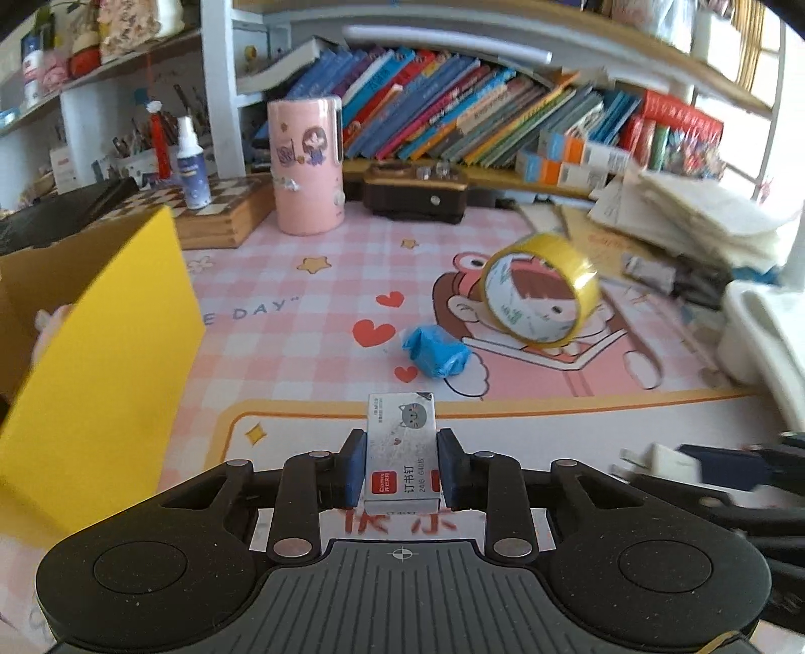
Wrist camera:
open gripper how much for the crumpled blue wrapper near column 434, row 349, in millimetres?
44 millimetres

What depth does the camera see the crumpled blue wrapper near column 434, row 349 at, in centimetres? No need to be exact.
25 centimetres

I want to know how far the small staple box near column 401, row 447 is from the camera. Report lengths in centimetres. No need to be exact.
13 centimetres

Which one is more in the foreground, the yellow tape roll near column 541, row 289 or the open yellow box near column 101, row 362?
the open yellow box

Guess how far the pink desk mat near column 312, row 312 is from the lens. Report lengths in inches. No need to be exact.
12 inches

